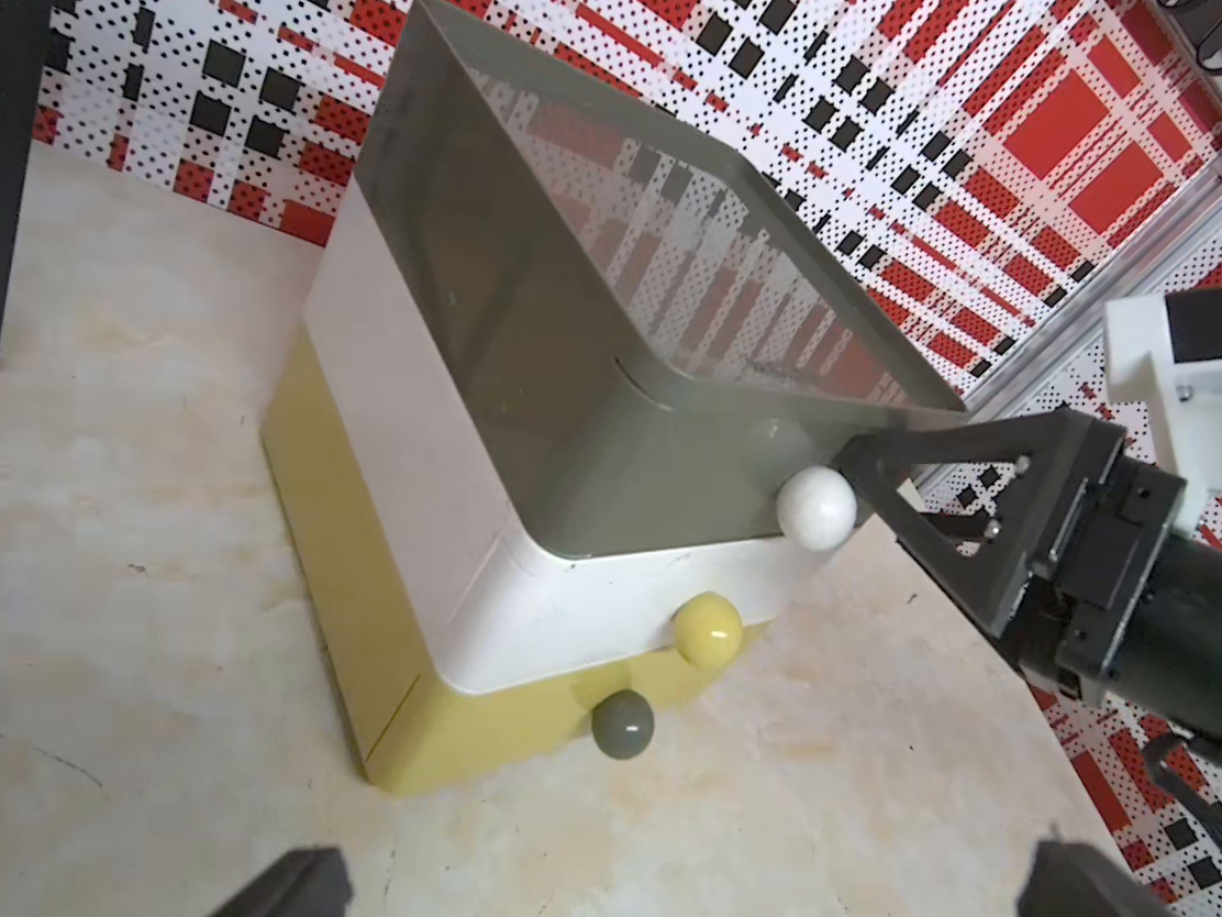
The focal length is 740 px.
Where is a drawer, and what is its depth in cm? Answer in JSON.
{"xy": [488, 361], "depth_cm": 23.7}
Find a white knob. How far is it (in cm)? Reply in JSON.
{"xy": [815, 505], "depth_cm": 25.9}
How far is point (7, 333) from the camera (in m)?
0.330
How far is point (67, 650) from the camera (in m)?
0.269
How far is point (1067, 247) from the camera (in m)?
0.743
